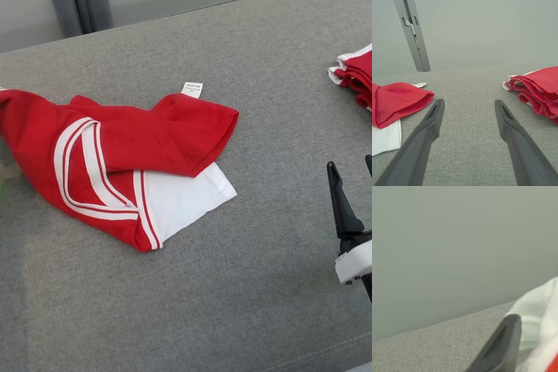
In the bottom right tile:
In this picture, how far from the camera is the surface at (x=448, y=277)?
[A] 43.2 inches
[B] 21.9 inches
B
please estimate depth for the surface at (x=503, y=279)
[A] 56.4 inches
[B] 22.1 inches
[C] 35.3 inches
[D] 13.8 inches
B
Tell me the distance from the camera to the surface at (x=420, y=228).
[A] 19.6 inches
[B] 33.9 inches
A
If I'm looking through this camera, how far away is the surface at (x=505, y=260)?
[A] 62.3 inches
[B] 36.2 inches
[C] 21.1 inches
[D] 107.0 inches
C
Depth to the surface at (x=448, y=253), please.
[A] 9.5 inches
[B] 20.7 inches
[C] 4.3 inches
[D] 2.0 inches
B
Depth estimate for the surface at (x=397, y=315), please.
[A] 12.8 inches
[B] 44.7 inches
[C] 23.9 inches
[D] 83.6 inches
C
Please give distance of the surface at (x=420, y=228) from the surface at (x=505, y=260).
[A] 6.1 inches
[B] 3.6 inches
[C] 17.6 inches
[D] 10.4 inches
A
